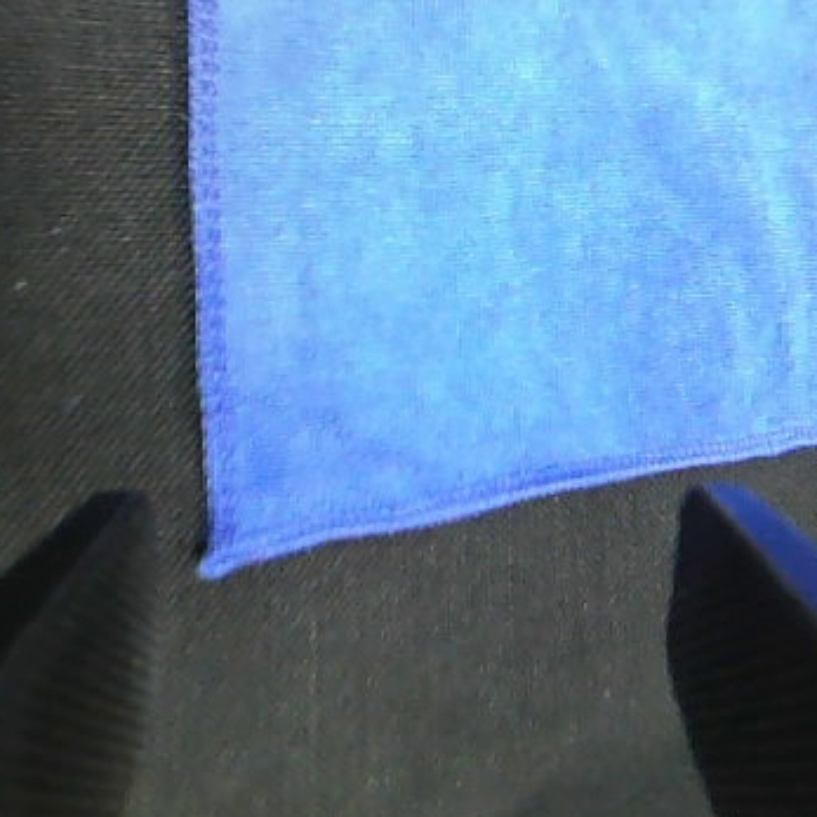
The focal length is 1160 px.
To face the towel at pixel 658,107 head-on, the hand should translate 6 cm to the right and 1 cm up.
Along the gripper's pointing direction, the towel at pixel 658,107 lies ahead of the fingertips by 18 cm.
